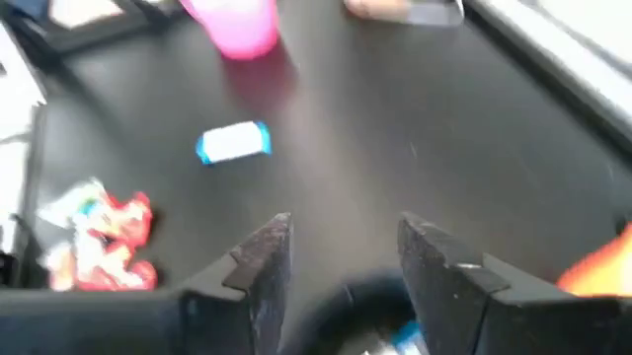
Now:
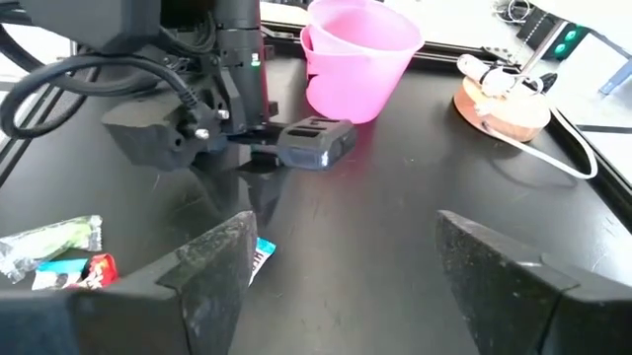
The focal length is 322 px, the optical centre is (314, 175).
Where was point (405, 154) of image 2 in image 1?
[301, 59]
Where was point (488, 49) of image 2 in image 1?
out of view
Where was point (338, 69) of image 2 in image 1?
[216, 16]
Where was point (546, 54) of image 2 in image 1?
out of view
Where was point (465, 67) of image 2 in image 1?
out of view
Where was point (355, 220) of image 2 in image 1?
[267, 122]
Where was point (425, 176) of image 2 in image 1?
[318, 70]
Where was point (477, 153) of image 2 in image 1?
[362, 34]
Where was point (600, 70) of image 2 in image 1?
out of view
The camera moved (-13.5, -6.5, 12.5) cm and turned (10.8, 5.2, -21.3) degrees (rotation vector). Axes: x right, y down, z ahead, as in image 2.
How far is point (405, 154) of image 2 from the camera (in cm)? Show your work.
Same point in image 1: (301, 59)
Lens distortion: small
Corrected for the turn = (301, 59) rotated by (-10.8, -5.2, 21.3) degrees = (304, 120)
Shift in x = 304 - 405 = -101 px
Pixels from centre = 304 - 314 = -10 px
Depth = (focal length * move right - pixels from centre * move ahead) / shift = (322 * (-13.5) - (-10) * 12.5) / (-101) = (-4347 - (-125)) / (-101) = -4222 / (-101) = 41.8 cm
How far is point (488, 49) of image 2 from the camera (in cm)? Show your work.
Same point in image 1: out of view, so can't triangulate
Depth: about 62.3 cm
